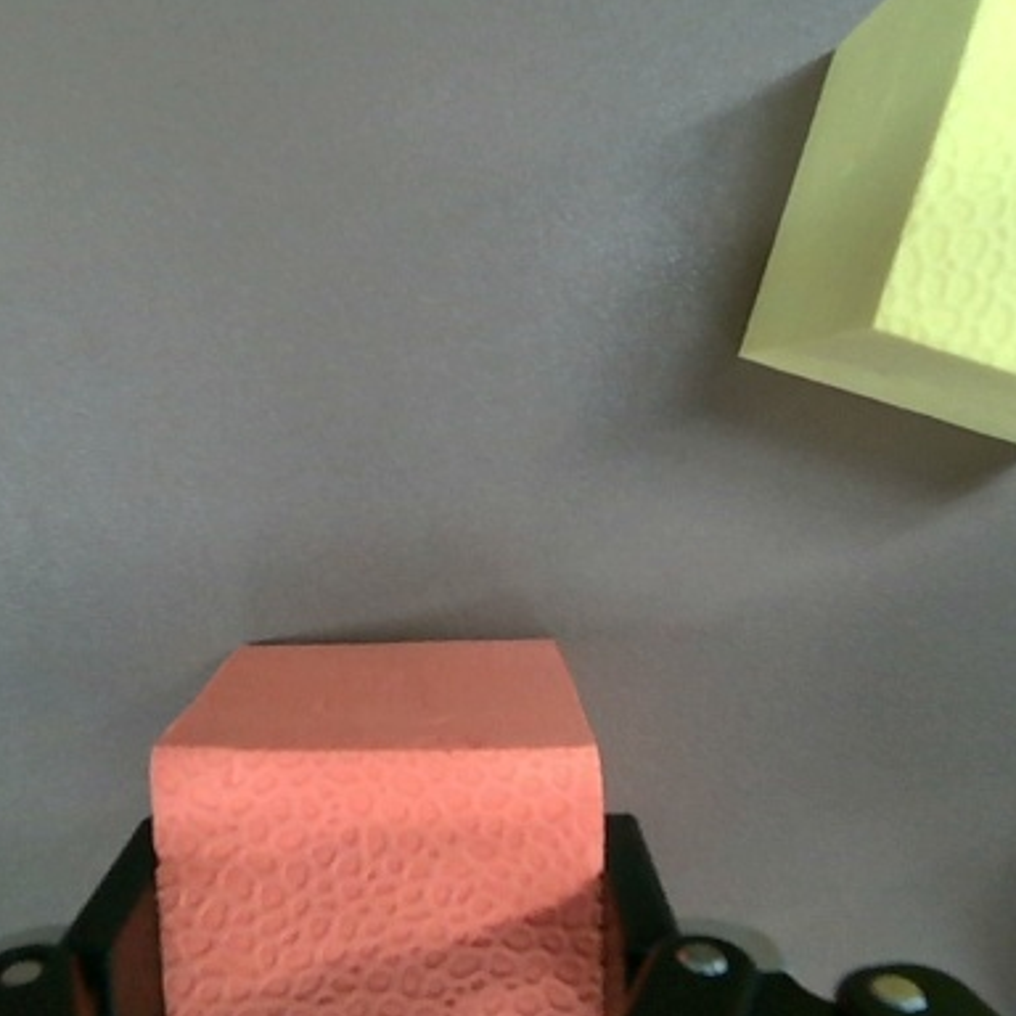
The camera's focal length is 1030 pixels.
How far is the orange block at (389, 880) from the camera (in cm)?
13.8
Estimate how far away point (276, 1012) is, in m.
0.135
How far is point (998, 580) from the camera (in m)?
0.193
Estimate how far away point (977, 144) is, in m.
0.128
